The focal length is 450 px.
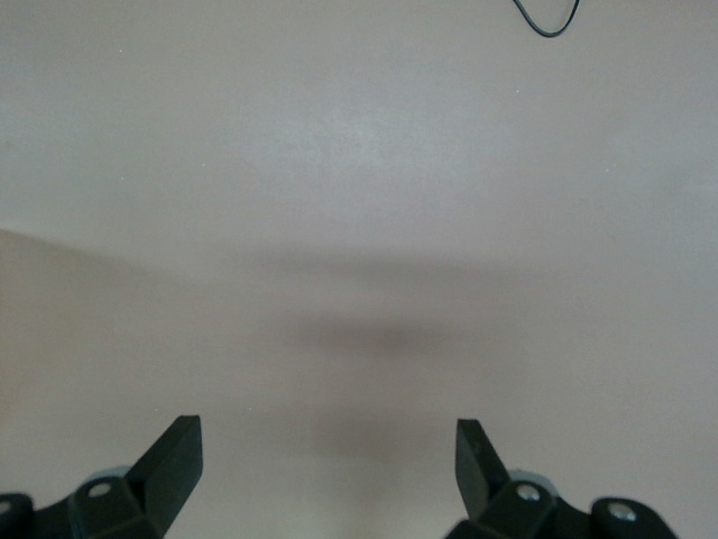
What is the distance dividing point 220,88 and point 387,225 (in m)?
0.26

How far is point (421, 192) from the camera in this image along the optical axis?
1.815 ft

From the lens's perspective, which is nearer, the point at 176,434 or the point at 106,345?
the point at 176,434

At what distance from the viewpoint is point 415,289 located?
22.80 inches

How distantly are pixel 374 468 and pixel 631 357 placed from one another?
376mm

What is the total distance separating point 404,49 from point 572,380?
1.554ft

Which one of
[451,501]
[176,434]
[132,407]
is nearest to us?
[176,434]

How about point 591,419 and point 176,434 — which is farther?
point 591,419

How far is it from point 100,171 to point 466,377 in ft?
1.75

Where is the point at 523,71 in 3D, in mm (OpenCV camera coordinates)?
(187, -232, 532)

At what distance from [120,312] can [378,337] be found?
0.34 m

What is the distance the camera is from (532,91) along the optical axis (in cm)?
53.5

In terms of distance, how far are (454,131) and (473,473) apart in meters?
0.48

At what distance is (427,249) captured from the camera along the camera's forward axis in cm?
56.8

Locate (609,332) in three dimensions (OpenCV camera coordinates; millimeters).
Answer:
(319, 87, 587)

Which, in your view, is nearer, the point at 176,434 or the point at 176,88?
the point at 176,434

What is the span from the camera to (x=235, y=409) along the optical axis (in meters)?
0.60

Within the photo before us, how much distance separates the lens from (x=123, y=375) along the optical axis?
596 millimetres

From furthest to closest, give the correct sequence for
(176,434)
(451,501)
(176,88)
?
(451,501) → (176,88) → (176,434)

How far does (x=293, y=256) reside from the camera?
0.57 m

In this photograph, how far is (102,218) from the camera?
0.56m

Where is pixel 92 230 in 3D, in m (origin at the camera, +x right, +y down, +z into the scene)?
(-0.342, -0.044, 0.560)

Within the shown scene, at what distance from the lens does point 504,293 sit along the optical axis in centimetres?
57.9
